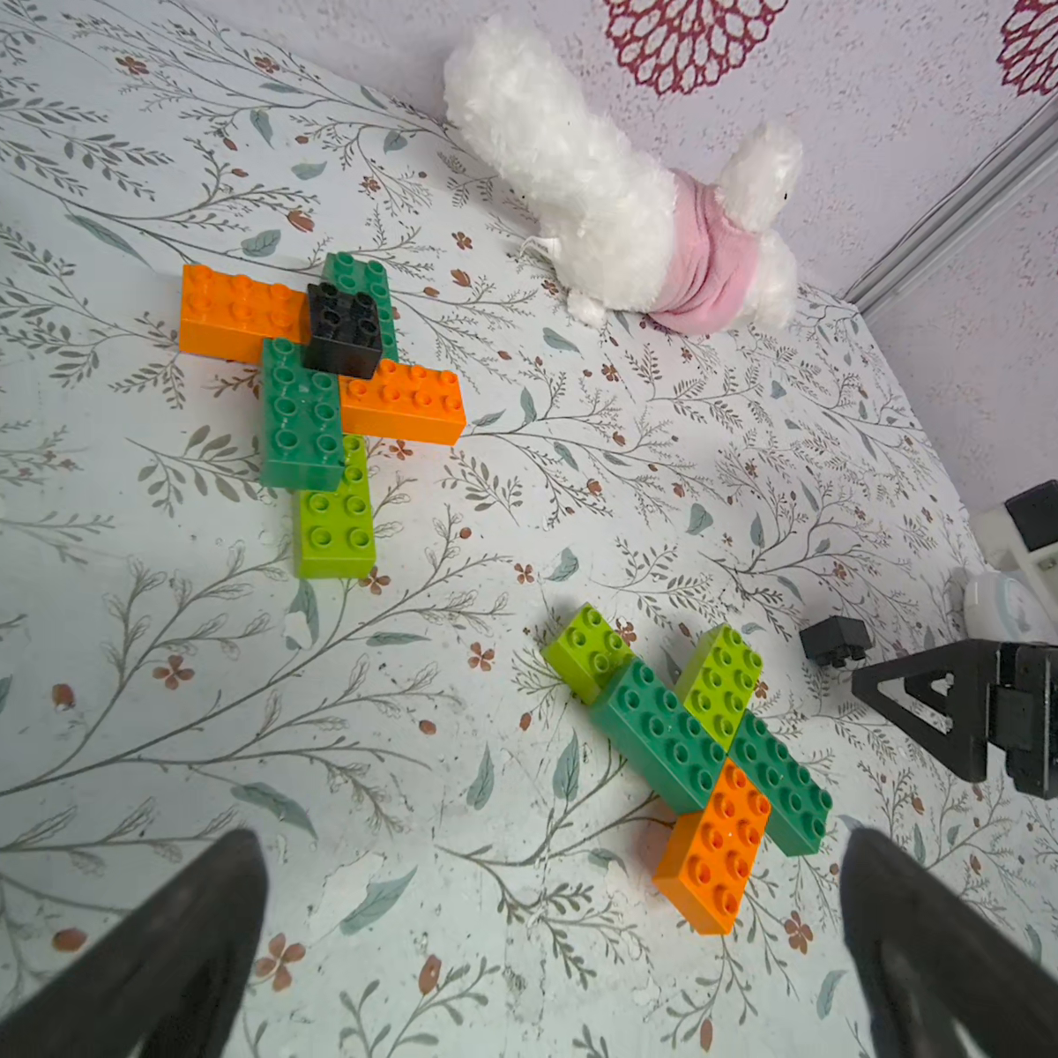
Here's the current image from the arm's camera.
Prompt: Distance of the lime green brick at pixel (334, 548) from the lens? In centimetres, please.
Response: Close to 26.1 centimetres.

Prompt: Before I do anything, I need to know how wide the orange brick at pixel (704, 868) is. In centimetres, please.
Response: Roughly 3.8 centimetres.

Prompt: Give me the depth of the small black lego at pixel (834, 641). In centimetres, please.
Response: 41.0 centimetres from the camera.

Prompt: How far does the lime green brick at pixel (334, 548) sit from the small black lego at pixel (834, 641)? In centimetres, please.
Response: My estimate is 33.2 centimetres.

